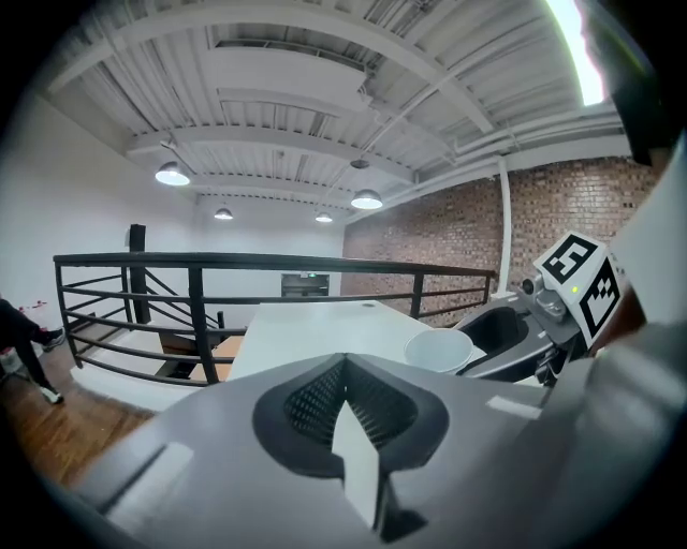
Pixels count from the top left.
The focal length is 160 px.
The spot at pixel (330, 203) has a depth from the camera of 5.24 m.
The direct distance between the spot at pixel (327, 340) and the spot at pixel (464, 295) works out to 2.68 m.
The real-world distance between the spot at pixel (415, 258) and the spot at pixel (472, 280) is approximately 1.25 m.
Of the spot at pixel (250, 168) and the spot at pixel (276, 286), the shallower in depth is the spot at pixel (250, 168).
